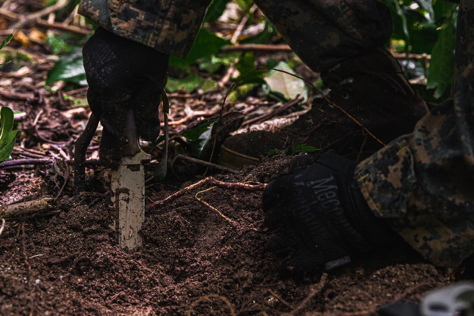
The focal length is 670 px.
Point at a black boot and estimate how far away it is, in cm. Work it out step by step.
Location: (360, 103)
Edges: (222, 163), (411, 86)
Size in pixels = √((411 − 222)² + (163 − 86)²) = 204 px
Actual size ≈ 29.8 cm
Distance from the camera = focal length × actual size ÷ size in pixels = 670 × 29.8 ÷ 204 = 97.9 cm
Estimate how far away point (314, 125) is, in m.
0.99
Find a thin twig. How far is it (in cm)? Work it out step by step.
Location: (309, 83)
Edges: (240, 77), (385, 144)
Size in pixels = √((385 − 240)² + (144 − 77)²) = 160 px
Actual size ≈ 23.2 cm
Distance from the camera = focal length × actual size ÷ size in pixels = 670 × 23.2 ÷ 160 = 97.2 cm
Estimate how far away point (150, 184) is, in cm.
95.5
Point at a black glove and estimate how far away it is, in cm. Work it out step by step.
Location: (123, 89)
Edges: (115, 167), (120, 37)
Size in pixels = √((120 − 115)² + (167 − 37)²) = 130 px
Actual size ≈ 15.8 cm
Distance from the camera = focal length × actual size ÷ size in pixels = 670 × 15.8 ÷ 130 = 81.4 cm
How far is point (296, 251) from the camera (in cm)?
75.9
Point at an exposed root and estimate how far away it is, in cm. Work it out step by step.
Location: (214, 182)
Edges: (146, 207), (266, 183)
Size in pixels = √((266 − 146)² + (207 − 183)²) = 122 px
Actual size ≈ 16.1 cm
Distance from the camera = focal length × actual size ÷ size in pixels = 670 × 16.1 ÷ 122 = 88.4 cm
